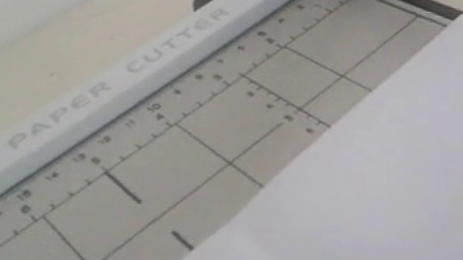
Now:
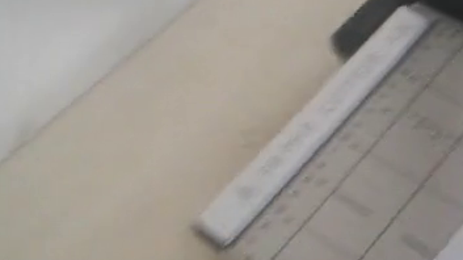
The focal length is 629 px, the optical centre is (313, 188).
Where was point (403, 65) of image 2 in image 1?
[260, 26]
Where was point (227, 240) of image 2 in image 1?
out of view
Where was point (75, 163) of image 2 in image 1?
out of view
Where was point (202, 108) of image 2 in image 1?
[44, 104]
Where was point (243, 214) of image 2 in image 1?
out of view
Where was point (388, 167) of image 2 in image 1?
[195, 141]
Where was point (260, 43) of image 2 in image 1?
[140, 39]
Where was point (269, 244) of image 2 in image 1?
out of view
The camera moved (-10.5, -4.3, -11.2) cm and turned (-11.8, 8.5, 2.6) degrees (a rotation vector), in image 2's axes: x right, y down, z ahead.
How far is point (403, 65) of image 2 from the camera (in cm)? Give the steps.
Match in image 1: (260, 26)
Lens distortion: small
With the camera's turn undone = (260, 26) rotated by (11.8, -8.5, -2.6) degrees = (144, -124)
Parallax in x = 144 - 403 = -259 px
Pixels from centre = 144 - 313 = -169 px
Depth = (focal length * move right - pixels from centre * move ahead) / parallax = (629 * (-10.5) - (-169) * (-11.2)) / (-259) = (-6604.5 - 1892.8) / (-259) = -8497.3 / (-259) = 32.8 cm
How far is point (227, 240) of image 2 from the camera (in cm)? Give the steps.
Match in image 1: out of view, so can't triangulate
Estimated depth: about 28.4 cm
